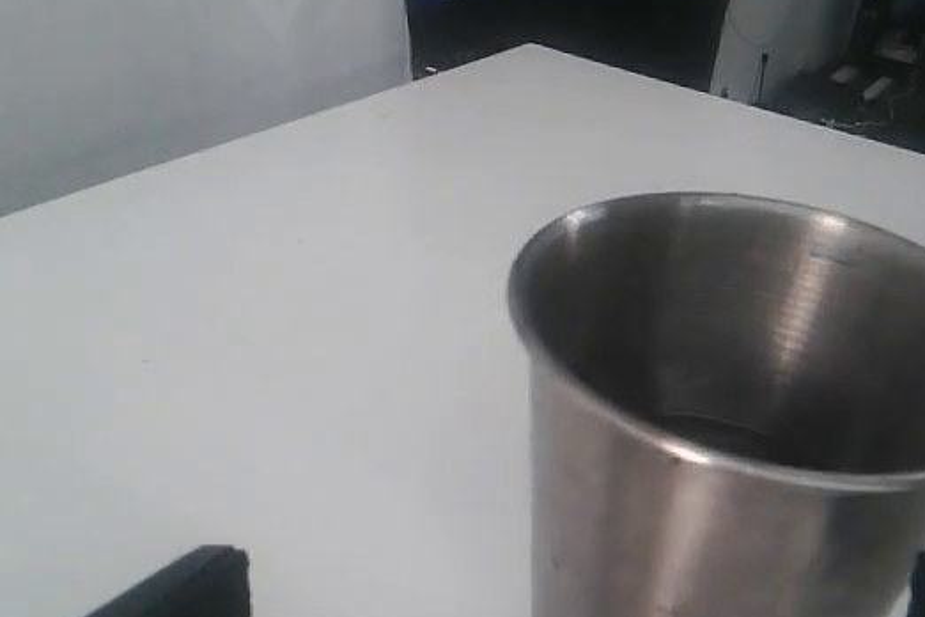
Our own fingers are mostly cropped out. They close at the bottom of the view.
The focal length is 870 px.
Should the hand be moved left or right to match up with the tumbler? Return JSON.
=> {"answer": "right"}
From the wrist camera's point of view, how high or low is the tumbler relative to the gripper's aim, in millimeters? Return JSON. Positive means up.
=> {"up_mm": 13}
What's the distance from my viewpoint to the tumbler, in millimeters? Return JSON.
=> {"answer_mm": 115}
